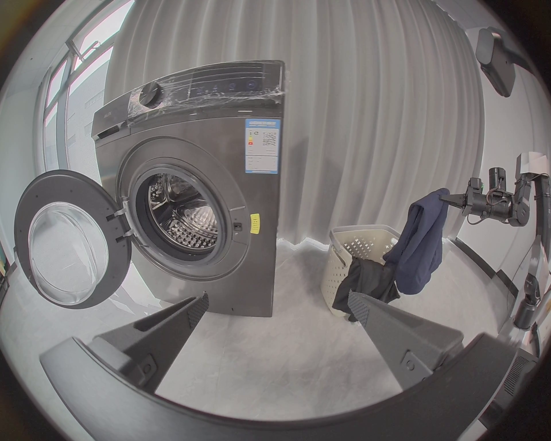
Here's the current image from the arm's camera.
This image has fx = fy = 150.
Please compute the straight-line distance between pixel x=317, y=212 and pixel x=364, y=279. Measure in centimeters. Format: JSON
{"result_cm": 67.2}
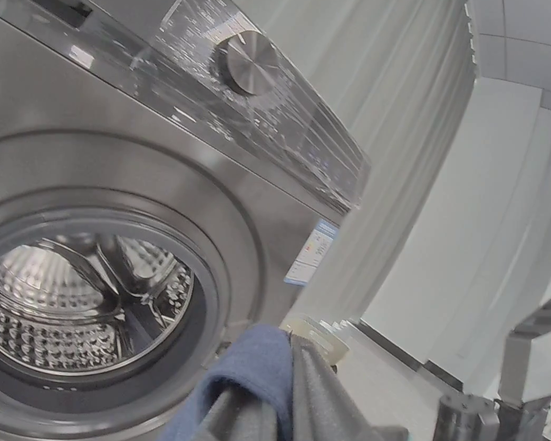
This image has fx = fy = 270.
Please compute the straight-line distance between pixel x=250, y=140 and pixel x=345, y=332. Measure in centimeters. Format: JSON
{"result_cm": 234.5}
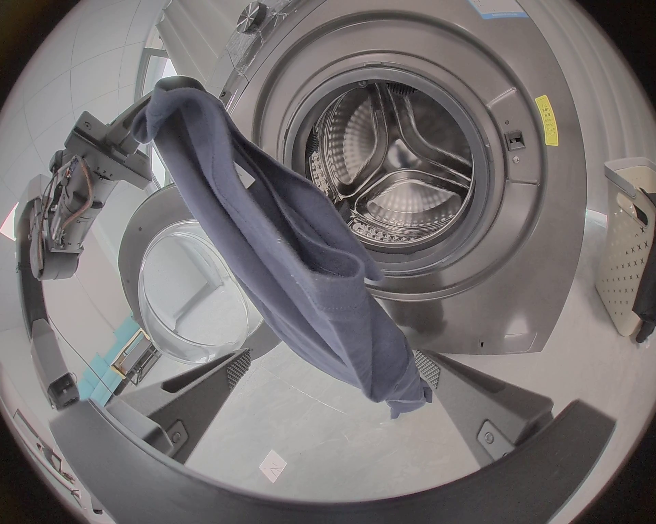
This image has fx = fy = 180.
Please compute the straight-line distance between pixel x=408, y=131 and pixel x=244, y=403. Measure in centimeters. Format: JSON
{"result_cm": 108.4}
